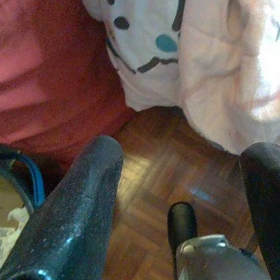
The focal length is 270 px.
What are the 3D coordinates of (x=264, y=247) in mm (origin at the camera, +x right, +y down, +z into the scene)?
(39, 34, 80)

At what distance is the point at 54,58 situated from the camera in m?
0.366

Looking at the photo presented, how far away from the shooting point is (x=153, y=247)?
64.8 cm

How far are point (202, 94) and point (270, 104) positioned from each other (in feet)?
0.297

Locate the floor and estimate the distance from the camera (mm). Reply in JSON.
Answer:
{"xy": [161, 180], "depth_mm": 668}

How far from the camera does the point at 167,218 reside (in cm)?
65.3

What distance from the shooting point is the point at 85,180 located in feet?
0.234

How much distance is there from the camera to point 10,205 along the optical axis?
506 millimetres

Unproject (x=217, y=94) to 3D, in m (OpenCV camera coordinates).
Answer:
(0.090, -0.052, 0.300)

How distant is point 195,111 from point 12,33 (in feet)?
0.747

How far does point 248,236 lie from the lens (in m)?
0.616

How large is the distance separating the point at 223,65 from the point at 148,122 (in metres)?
0.433

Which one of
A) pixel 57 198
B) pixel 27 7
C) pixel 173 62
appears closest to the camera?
pixel 57 198

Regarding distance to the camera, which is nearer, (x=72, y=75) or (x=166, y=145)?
(x=72, y=75)

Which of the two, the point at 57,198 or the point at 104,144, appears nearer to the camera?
the point at 57,198

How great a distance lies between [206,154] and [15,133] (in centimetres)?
43.3

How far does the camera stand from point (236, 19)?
0.750 ft

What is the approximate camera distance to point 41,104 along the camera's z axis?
405mm
